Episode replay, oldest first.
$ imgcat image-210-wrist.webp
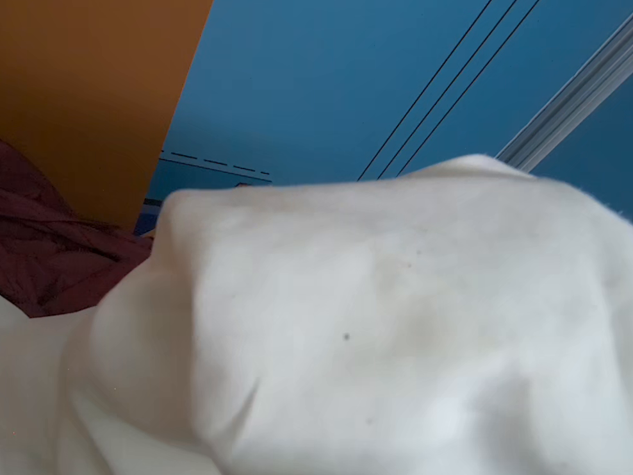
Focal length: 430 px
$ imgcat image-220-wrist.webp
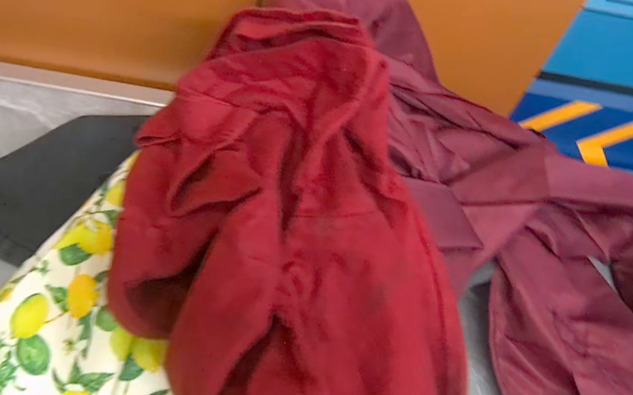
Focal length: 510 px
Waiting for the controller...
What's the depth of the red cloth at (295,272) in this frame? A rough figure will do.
0.25 m.
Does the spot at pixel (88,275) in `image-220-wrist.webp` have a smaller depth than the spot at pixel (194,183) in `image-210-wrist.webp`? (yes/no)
Yes.
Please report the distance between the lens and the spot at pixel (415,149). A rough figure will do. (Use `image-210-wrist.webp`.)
0.72 m.
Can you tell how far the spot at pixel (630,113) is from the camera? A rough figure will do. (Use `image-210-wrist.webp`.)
0.71 m.
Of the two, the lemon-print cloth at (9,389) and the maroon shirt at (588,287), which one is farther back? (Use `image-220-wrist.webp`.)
The maroon shirt.
